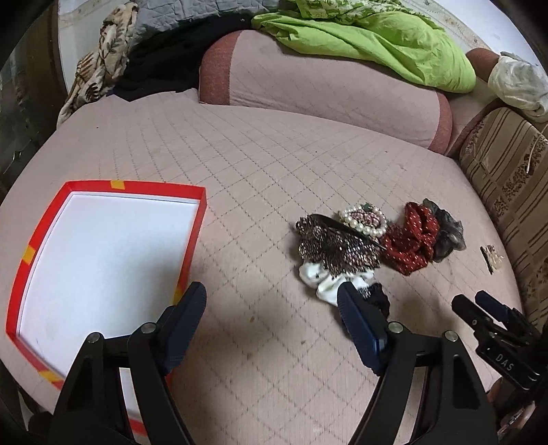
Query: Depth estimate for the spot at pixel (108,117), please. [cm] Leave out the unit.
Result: 37.4
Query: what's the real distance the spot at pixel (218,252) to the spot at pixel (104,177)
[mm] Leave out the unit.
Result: 257
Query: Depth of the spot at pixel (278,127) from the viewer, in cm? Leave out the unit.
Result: 39.9
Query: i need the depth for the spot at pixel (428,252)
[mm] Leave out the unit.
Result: 208
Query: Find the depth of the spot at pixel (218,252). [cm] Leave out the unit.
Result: 22.4
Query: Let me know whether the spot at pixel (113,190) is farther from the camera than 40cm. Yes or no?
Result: No
